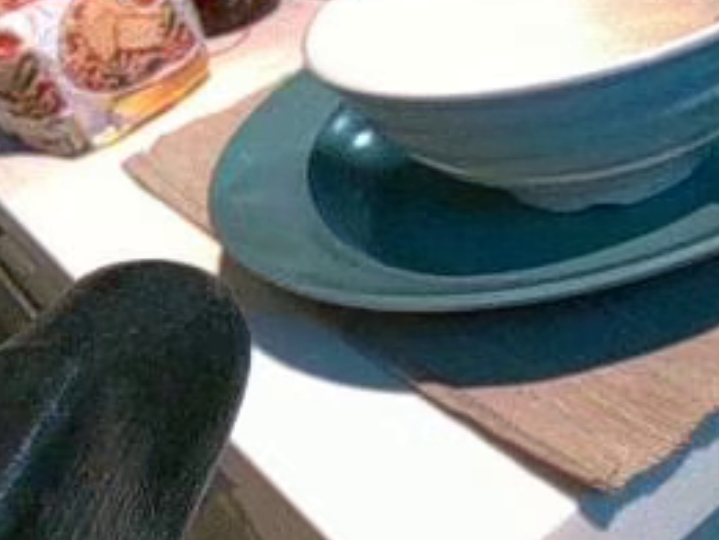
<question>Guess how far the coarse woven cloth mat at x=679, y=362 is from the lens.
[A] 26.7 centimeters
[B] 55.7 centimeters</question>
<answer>A</answer>
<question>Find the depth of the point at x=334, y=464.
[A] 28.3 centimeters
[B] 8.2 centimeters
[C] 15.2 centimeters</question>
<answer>A</answer>
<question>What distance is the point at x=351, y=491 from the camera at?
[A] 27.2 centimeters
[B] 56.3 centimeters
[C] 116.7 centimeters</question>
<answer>A</answer>
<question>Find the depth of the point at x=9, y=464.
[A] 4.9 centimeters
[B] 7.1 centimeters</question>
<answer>B</answer>
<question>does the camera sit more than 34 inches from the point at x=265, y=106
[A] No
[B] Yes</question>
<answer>A</answer>
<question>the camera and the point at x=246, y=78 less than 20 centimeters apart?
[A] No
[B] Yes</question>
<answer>A</answer>
